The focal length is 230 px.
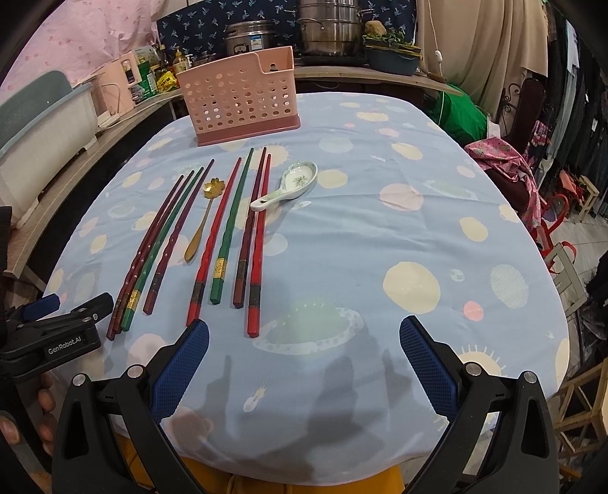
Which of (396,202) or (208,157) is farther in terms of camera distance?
(208,157)

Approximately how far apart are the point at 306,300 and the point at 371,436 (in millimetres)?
105

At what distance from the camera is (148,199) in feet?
0.892

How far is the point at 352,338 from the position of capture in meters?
0.148

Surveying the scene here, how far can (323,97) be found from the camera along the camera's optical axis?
1.566 ft

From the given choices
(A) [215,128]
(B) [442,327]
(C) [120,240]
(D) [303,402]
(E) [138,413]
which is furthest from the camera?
(A) [215,128]

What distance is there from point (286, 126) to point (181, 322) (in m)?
0.333

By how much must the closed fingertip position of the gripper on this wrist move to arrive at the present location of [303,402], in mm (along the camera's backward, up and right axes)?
(5, -54, -3)

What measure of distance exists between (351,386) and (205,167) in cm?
32.2

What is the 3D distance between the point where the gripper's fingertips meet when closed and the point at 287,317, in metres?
0.035

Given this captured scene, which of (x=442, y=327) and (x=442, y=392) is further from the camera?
(x=442, y=327)

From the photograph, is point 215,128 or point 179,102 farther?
point 179,102

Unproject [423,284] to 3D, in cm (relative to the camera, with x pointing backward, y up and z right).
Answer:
(-16.7, -2.3, 9.2)

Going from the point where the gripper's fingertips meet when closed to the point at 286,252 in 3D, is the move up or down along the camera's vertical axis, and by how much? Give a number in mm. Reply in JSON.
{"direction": "up", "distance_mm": 39}

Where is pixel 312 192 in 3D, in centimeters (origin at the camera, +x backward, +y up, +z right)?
(-24.1, 6.6, 0.7)

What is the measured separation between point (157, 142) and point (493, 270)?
63.0 cm

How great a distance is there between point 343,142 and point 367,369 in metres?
0.289

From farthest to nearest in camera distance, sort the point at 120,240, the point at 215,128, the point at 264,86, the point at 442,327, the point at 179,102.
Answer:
the point at 179,102 → the point at 215,128 → the point at 264,86 → the point at 120,240 → the point at 442,327

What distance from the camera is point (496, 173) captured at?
0.732 m

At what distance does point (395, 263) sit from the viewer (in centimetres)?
18.1

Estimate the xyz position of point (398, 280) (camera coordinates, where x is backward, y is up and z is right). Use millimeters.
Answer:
(-171, -19, 71)

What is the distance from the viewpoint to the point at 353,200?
229 mm

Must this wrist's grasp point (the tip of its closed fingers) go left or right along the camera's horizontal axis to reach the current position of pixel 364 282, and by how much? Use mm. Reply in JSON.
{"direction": "right", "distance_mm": 43}

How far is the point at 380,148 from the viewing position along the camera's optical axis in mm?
291

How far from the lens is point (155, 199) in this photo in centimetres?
26.9

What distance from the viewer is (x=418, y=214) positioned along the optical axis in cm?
21.1

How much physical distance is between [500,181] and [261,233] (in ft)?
3.530
